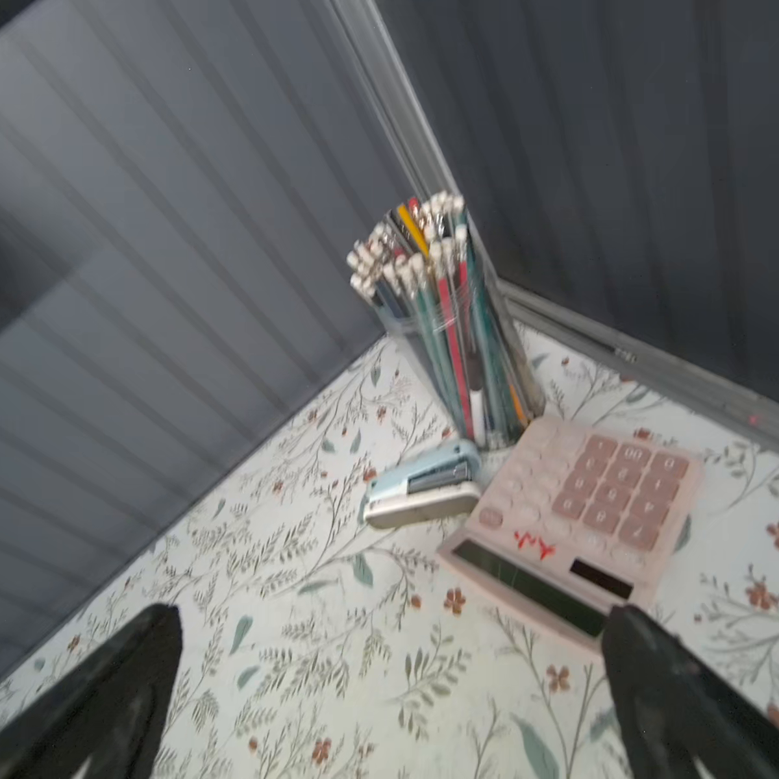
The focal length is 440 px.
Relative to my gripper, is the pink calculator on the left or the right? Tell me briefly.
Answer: The answer is right.
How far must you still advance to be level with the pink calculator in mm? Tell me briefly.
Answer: 142 mm more.
